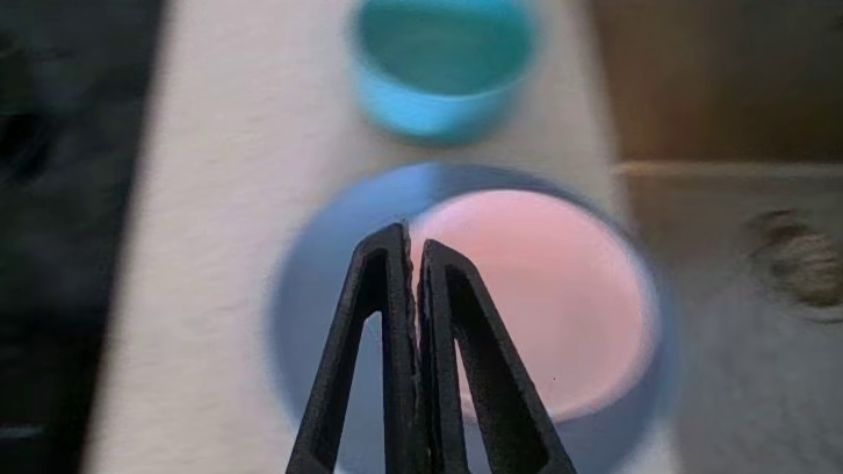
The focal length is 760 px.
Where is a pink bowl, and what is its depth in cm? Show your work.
Pixel: (560, 267)
Edges: (458, 197), (638, 379)
Size in pixels = √((638 − 458)² + (379 − 197)²) = 256 px
True size ≈ 12.2 cm
Distance from the camera = focal length × true size / size in pixels = 760 × 12.2 / 256 = 36.2 cm
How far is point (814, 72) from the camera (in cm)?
63.5
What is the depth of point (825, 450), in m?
0.60
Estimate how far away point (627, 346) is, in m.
0.34
